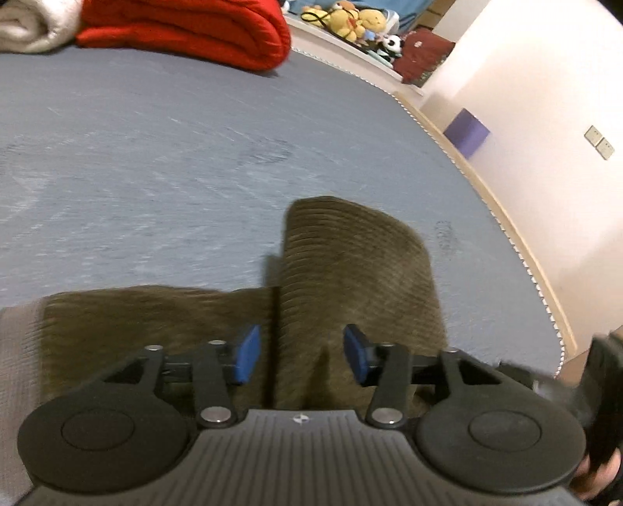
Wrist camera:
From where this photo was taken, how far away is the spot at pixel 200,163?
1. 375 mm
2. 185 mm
1
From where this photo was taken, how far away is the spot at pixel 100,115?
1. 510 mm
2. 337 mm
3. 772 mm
2
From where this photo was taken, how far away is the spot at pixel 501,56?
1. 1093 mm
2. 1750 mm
1
